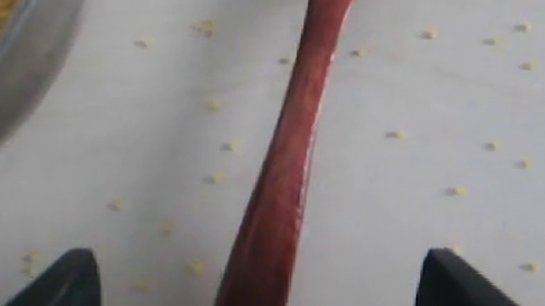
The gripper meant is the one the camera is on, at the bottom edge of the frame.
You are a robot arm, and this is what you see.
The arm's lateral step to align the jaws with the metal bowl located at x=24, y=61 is 33 mm left.
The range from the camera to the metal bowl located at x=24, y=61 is 96 mm.
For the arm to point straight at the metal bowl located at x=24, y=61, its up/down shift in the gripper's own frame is 46 mm up.
